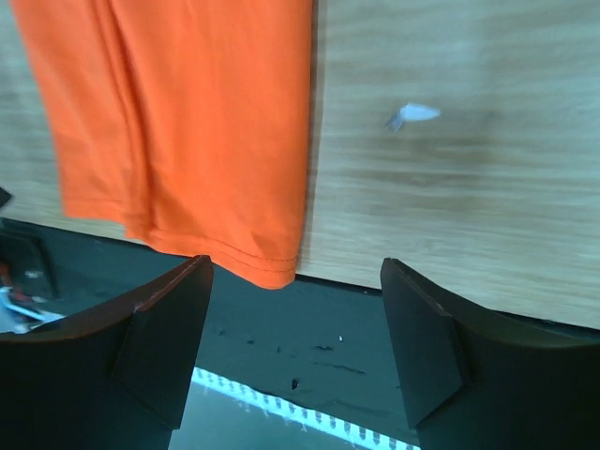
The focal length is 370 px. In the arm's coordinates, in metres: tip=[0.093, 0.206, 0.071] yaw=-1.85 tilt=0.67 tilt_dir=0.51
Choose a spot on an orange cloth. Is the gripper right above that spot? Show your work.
Orange cloth: pixel (175, 98)
Going straight down, the gripper lands at: (349, 219)
Error right in the picture ≈ -0.107 m
Error up in the picture ≈ 0.057 m
Picture right, in the arm's axes = (cos(yaw), sin(yaw)) = (cos(-1.85), sin(-1.85)) = (-0.276, -0.961)
Picture up, in the arm's axes = (-sin(yaw), cos(yaw)) = (0.961, -0.276)
Move = error right × picture right + error up × picture up = -0.107 × (-0.276, -0.961) + 0.057 × (0.961, -0.276) = (0.084, 0.087) m
New position = tip + move = (0.093, 0.206) + (0.084, 0.087) = (0.177, 0.293) m
Length of the move = √(0.084² + 0.087²) = 0.121 m
Lined up (within 0.02 m)? 0.121 ≥ 0.02, so no
